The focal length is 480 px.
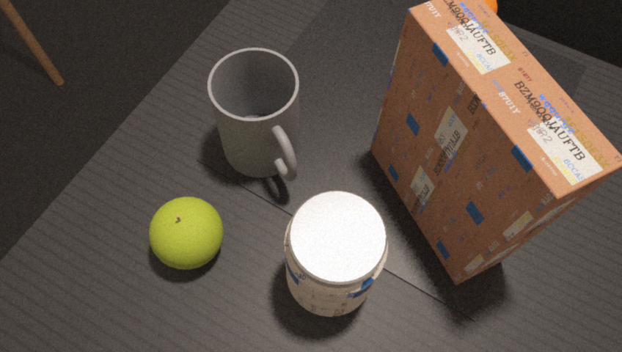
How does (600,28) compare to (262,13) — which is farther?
(600,28)

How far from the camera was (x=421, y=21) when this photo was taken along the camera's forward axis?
0.355 m

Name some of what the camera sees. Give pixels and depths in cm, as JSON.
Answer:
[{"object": "box", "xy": [481, 137], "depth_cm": 34.0}, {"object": "mug", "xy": [257, 96], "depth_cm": 53.3}, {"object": "jar", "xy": [334, 251], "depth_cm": 37.3}]

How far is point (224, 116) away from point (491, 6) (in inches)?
14.21

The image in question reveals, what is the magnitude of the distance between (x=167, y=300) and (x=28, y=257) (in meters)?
0.150

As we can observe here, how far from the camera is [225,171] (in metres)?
0.532

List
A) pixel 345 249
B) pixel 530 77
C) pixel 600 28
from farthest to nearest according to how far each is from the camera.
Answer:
pixel 600 28
pixel 345 249
pixel 530 77

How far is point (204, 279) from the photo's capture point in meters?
0.480

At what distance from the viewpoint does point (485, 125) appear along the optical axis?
1.083 feet

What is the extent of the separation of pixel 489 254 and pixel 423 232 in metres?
0.111

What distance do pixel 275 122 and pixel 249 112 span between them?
0.406 feet

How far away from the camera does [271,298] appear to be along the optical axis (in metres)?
0.473

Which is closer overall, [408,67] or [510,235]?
[510,235]

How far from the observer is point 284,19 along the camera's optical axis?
640mm

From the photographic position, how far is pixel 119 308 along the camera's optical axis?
465mm

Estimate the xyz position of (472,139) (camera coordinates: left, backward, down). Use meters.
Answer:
(-0.118, -0.352, -0.027)

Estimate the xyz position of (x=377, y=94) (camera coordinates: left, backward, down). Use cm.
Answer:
(-8.1, -58.5, -9.8)

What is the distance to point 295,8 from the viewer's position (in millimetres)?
649
